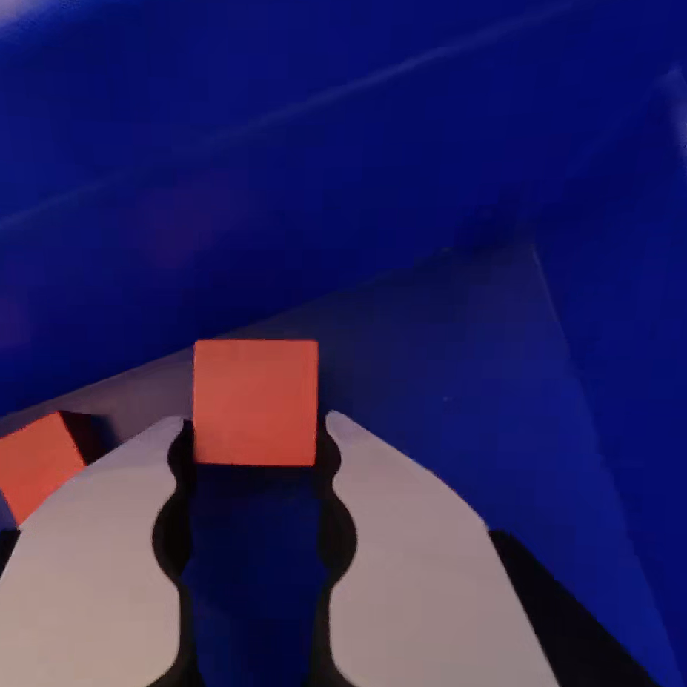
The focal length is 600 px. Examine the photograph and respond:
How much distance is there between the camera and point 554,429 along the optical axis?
15.8 cm

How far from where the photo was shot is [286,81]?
0.258 ft

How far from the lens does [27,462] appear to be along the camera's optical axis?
0.124m

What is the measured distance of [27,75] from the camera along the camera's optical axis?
0.062m

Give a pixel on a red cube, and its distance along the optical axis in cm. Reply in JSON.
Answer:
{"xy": [254, 413], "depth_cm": 12.1}

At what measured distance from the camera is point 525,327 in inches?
6.38

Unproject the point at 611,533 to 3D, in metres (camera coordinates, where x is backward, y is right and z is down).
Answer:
(-0.154, 0.066, 0.050)

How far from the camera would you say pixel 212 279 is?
0.395 ft

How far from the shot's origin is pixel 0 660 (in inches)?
2.35

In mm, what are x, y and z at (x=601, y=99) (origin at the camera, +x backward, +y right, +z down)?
(-117, 40, -37)

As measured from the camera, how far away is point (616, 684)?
0.068m
